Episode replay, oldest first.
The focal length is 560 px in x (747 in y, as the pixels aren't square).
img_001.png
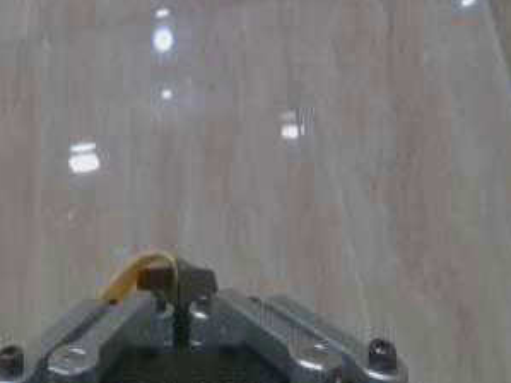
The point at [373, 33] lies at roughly 28.9 inches from the camera.
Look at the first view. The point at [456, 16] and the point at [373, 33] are 4.3 inches apart.
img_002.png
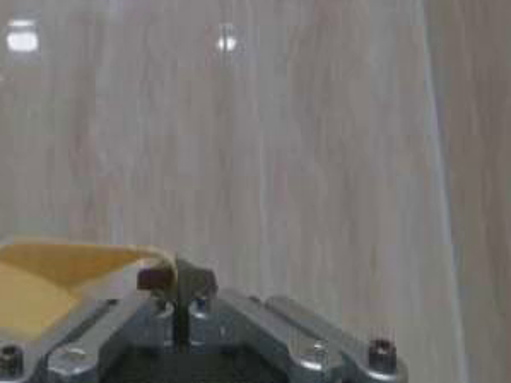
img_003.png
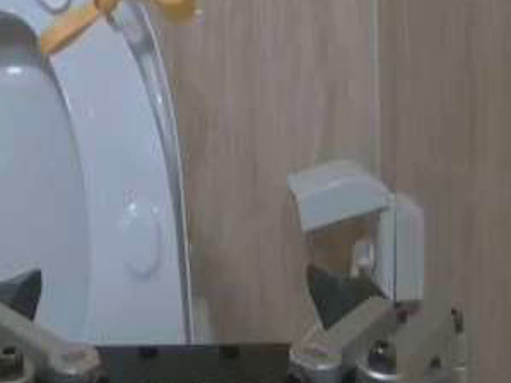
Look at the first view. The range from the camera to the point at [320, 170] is 27.1 inches.
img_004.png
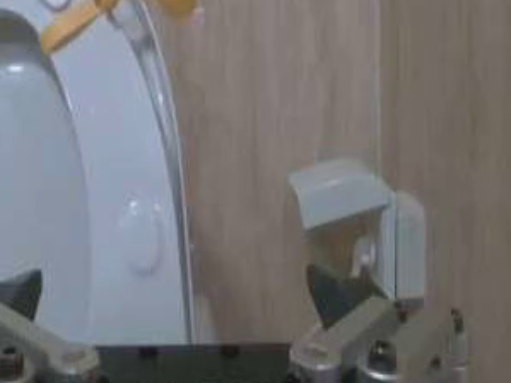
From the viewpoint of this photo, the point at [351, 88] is 34.8 inches away.
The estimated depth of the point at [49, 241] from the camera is 21.7 inches.
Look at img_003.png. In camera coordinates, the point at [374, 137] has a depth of 35.2 inches.
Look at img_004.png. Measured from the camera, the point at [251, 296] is 35.4 inches away.
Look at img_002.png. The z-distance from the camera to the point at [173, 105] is 26.1 inches.
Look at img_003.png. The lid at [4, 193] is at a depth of 21.7 inches.
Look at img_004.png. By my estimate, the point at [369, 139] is 35.2 inches from the camera.
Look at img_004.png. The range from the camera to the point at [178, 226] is 19.7 inches.
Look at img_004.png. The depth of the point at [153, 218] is 19.6 inches.
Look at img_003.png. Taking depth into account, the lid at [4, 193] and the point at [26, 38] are 4.9 inches apart.
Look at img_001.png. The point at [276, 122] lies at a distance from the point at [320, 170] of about 2.7 inches.
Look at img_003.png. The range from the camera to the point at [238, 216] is 34.8 inches.
